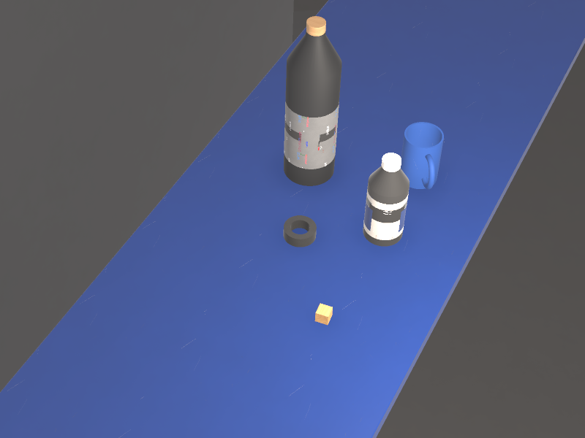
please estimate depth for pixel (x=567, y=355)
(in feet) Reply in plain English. The distance from the camera to pixel (x=567, y=355) is 9.3 feet.
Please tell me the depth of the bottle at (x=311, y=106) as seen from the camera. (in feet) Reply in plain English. Relative to the camera, the bottle at (x=311, y=106) sits at a depth of 5.8 feet.
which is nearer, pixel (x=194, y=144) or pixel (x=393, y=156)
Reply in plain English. From the camera's viewpoint, the closer of pixel (x=194, y=144) and pixel (x=393, y=156) is pixel (x=393, y=156).
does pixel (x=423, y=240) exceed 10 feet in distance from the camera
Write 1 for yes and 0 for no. 0
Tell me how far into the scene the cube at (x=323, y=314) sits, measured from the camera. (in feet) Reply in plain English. Measured from the camera, the cube at (x=323, y=314) is 5.5 feet away.
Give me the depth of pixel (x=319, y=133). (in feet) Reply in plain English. Pixel (x=319, y=133) has a depth from the camera of 5.9 feet.
